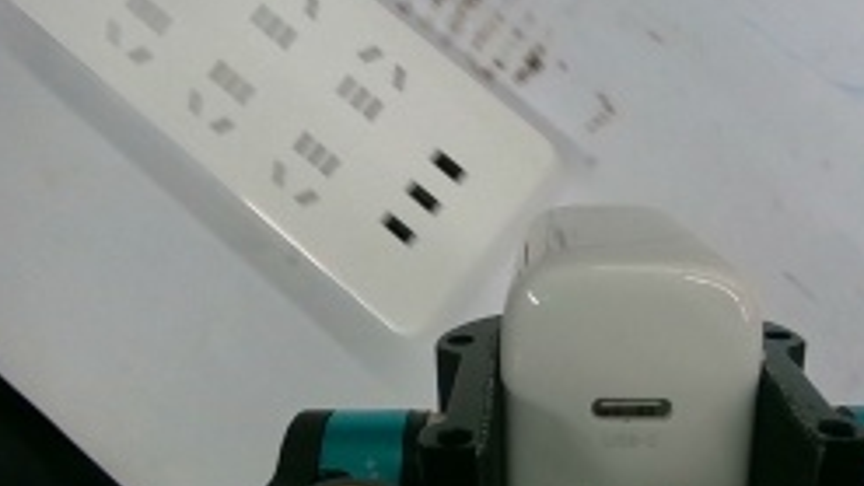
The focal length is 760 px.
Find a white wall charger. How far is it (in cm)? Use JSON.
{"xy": [631, 330], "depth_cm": 8.9}
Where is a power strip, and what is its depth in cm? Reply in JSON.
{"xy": [379, 155], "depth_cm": 26.5}
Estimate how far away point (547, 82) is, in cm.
28.5
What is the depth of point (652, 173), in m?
0.28
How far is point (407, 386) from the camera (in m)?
0.30
